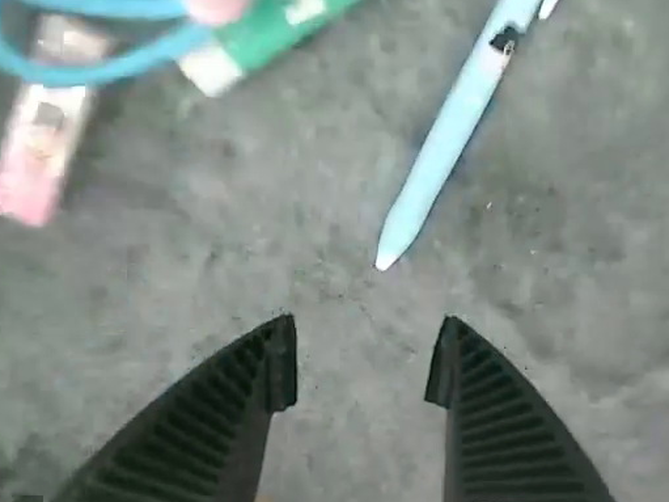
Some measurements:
> which is nearer, pixel (435, 283) or pixel (263, 12)
pixel (263, 12)
> which is nearer, pixel (502, 358) or pixel (118, 49)
pixel (502, 358)
> which is nearer, pixel (474, 77) or pixel (621, 446)
pixel (474, 77)
